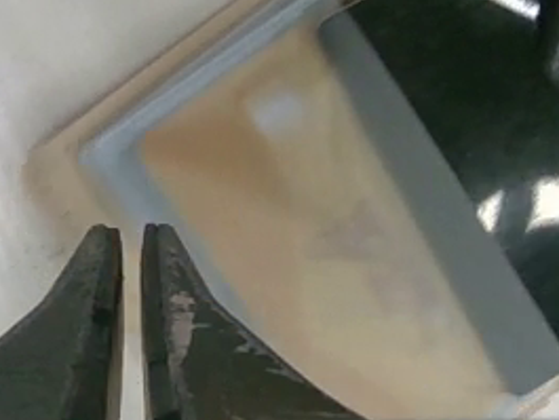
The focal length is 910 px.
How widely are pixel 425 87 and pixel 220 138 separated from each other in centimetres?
4.0

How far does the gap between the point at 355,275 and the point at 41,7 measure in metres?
0.08

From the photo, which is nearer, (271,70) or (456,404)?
(271,70)

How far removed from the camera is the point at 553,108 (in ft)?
0.59

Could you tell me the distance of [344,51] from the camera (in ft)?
0.57

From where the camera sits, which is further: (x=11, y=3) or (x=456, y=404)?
(x=456, y=404)

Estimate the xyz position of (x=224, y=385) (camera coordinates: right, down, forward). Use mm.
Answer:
(-5, 16, 85)

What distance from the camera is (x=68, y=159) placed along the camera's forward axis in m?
0.17

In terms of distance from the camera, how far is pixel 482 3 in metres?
0.17

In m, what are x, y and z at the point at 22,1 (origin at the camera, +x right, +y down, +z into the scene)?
(-0.049, -0.039, 0.165)

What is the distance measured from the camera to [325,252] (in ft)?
0.60

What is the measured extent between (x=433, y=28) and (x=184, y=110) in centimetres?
4.9

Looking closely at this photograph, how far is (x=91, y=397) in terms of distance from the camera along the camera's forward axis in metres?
0.08

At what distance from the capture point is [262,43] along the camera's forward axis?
0.17 meters

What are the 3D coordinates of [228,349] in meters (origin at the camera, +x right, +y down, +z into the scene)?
(-0.005, 0.014, 0.094)

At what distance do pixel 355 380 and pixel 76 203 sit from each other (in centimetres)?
6.6

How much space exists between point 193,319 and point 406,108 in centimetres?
8.8

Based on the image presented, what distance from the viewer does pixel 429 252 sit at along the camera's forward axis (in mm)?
187

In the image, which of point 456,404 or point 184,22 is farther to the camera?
point 456,404

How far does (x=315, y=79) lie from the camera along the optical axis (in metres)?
0.18

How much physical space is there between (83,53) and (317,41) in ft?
0.15
